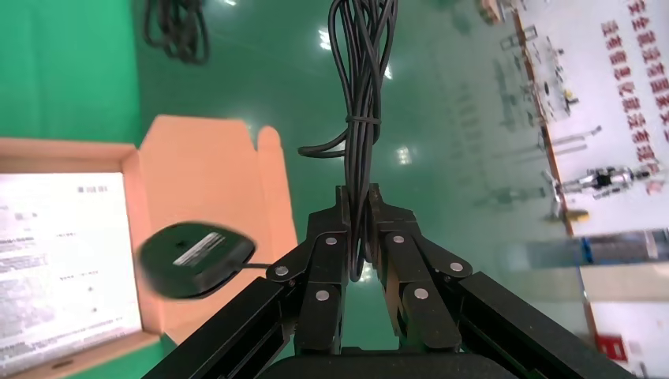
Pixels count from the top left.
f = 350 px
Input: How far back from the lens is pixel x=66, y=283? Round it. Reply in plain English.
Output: 38 cm from the camera.
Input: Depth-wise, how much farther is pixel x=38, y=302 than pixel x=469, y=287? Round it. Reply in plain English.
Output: Approximately 27 cm.
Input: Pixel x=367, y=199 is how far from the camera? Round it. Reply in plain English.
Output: Its depth is about 15 cm.
